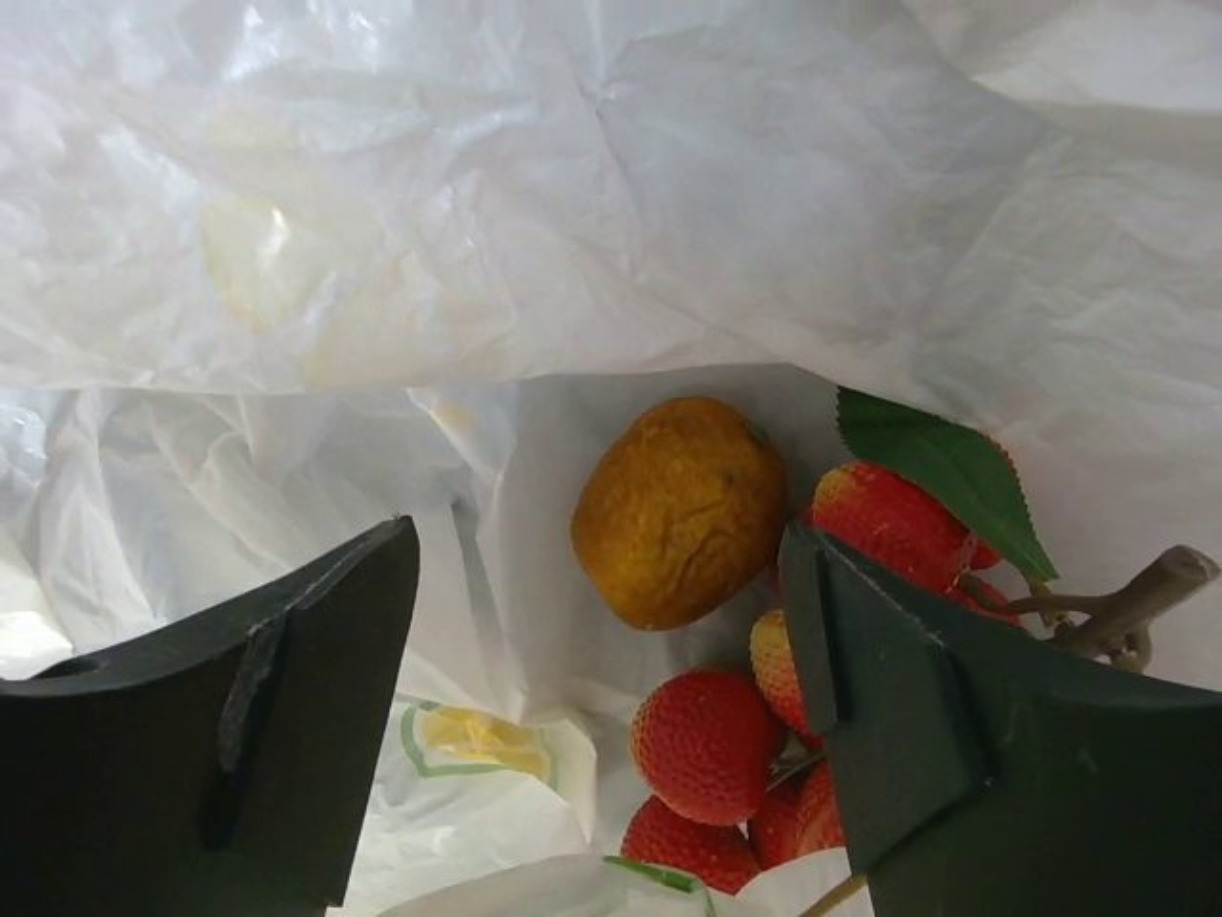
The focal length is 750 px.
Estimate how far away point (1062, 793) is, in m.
0.061
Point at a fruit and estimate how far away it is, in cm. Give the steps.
Pixel: (707, 736)
Opposite edges: (679, 813), (729, 672)
Apparent size = √((729 − 679)² + (813 − 672)²) = 150 px
Real size ≈ 3.7 cm
Depth = focal length × real size / apparent size = 750 × 3.7 / 150 = 18.5 cm
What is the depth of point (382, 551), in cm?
12.9
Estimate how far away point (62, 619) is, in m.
0.280
